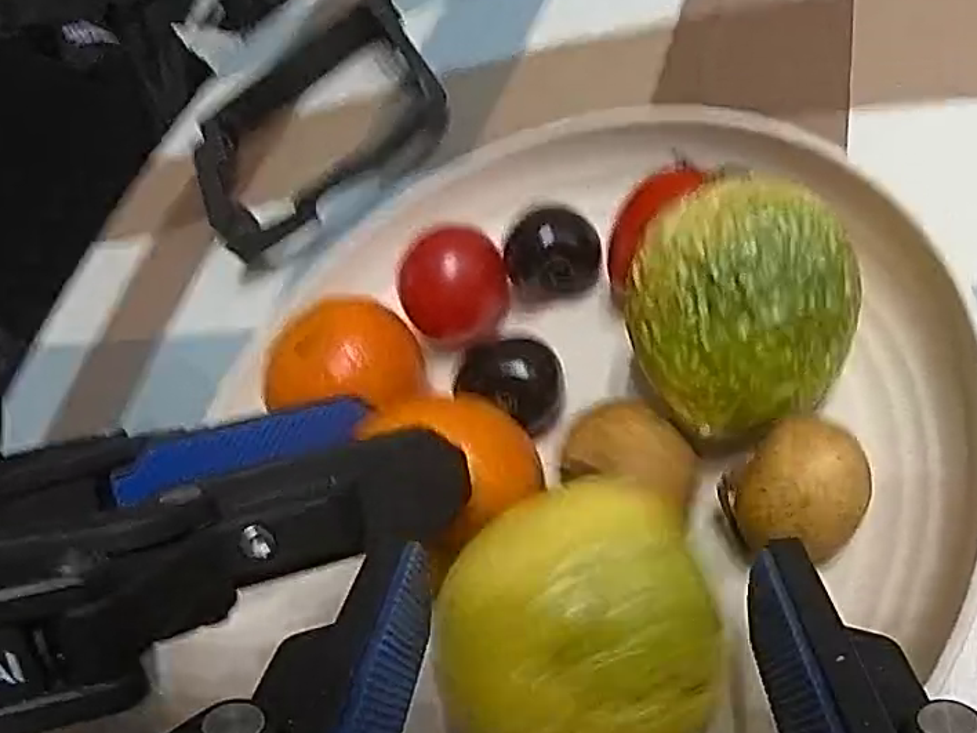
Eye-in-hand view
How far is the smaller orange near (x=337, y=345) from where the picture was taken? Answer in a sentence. The smaller orange near (x=337, y=345) is at a depth of 181 millimetres.
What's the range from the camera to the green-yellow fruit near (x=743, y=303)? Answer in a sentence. The distance between the lens and the green-yellow fruit near (x=743, y=303) is 153 millimetres.
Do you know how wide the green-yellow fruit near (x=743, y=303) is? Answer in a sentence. The true width of the green-yellow fruit near (x=743, y=303) is 47 millimetres.
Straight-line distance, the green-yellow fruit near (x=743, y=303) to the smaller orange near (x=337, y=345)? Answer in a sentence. The vector from the green-yellow fruit near (x=743, y=303) to the smaller orange near (x=337, y=345) has a length of 88 millimetres.
